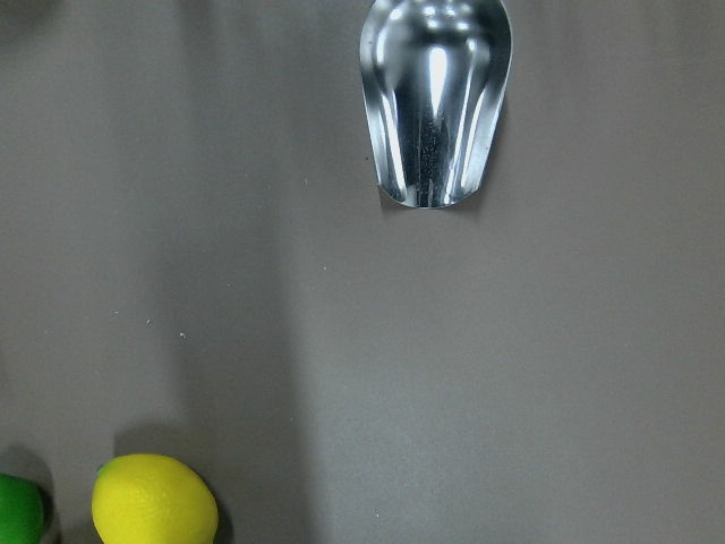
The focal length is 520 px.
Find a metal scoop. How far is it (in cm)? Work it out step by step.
Location: (434, 56)
Edges: (366, 103), (501, 103)
Size in the image = 501 - 366 = 135 px
Actual size ≈ 8.9 cm
Distance from the camera = focal length · actual size / size in the image = 520 · 8.9 / 135 = 34.3 cm
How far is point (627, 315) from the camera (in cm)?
36.8
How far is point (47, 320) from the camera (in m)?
0.385
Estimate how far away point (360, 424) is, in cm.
37.8
